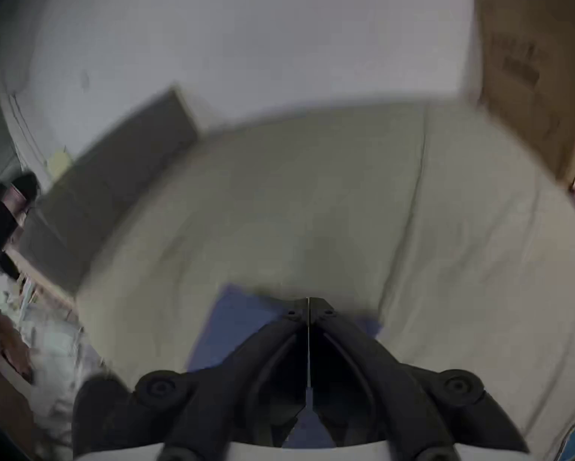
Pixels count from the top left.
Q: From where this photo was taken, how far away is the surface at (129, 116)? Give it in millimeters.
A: Approximately 717 mm.
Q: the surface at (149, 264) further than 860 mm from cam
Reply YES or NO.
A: NO.
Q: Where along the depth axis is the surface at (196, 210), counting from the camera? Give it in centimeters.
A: 50.6 cm.
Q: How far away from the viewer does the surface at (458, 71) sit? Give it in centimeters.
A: It's 48.9 cm away.
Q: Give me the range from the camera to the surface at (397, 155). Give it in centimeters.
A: It's 38.3 cm away.
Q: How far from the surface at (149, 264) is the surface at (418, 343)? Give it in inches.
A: It's about 21.4 in.
